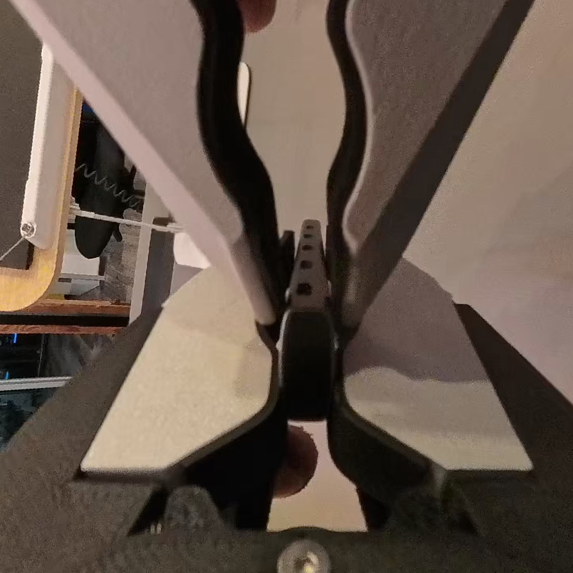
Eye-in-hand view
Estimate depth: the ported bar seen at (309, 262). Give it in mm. 98 mm
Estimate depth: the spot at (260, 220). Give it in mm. 64 mm
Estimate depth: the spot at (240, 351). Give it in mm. 84 mm
